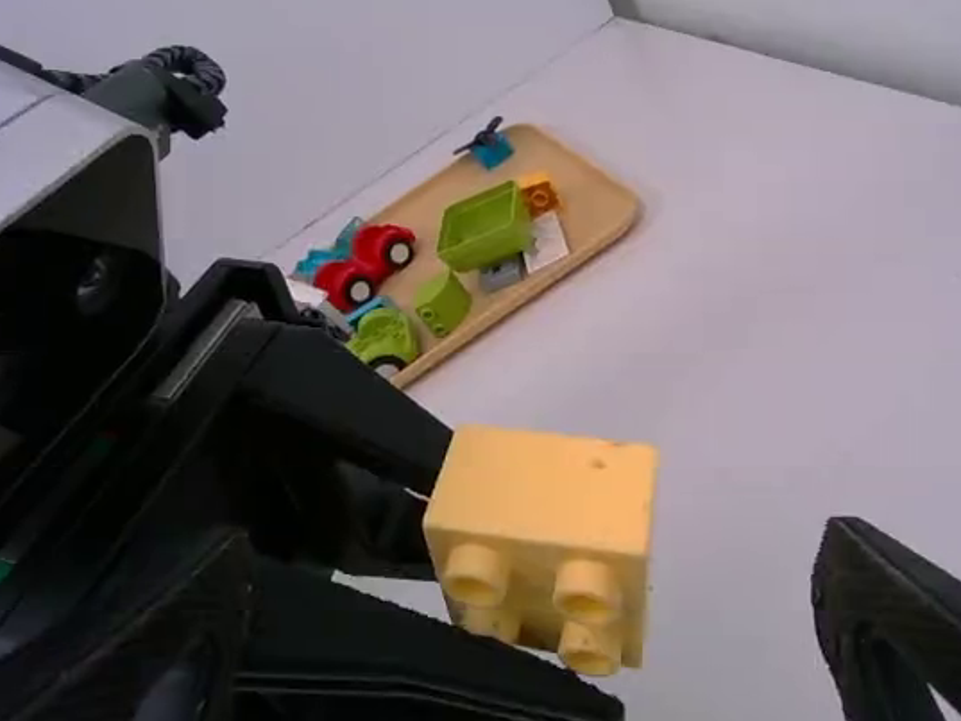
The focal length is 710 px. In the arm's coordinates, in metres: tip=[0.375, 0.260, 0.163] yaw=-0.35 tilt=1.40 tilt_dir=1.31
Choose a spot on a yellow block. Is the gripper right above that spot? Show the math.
Yellow block: at (541, 500)
Spot straight below the gripper: (547, 570)
Gap right in the image ≈ 0.001 m
Gap up in the image ≈ 0.010 m
Image right, in the arm's axes = (cos(yaw), sin(yaw)) = (cos(-0.35), sin(-0.35)) = (0.939, -0.343)
Image up, in the arm's axes = (-sin(yaw), cos(yaw)) = (0.343, 0.939)
Move = gap right · image right + gap up · image up = 0.001 · (0.939, -0.343) + 0.010 · (0.343, 0.939) = (0.004, 0.009) m
Goal = tip + move = (0.375, 0.260) + (0.004, 0.009) = (0.379, 0.269) m
Distance to move = √(0.004² + 0.009²) = 0.010 m
Lined up (within 0.02 m)? 0.010 < 0.02, so yes
